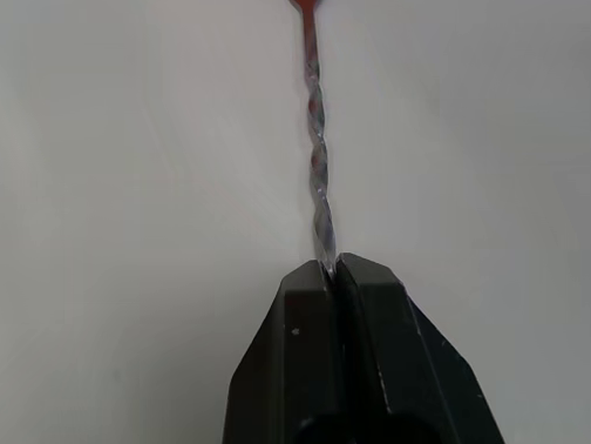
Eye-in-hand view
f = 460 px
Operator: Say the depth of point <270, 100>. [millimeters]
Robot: 131 mm
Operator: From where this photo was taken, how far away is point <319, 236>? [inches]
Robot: 4.3 in
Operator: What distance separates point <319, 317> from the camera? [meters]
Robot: 0.067 m
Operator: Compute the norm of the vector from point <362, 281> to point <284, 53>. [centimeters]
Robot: 9.3 cm
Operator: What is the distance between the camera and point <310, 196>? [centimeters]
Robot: 11.4 cm
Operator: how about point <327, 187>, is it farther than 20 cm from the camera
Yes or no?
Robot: No
